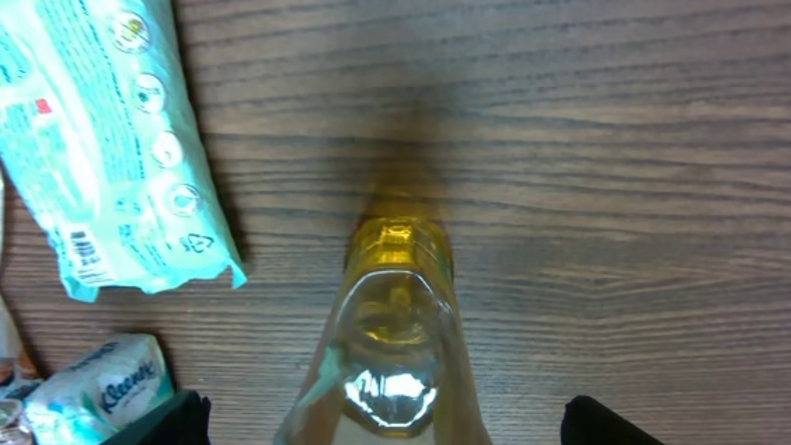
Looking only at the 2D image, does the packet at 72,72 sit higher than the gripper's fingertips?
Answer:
yes
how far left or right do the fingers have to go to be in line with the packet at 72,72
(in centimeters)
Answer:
11.2 cm left
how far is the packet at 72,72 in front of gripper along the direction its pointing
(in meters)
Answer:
0.093 m
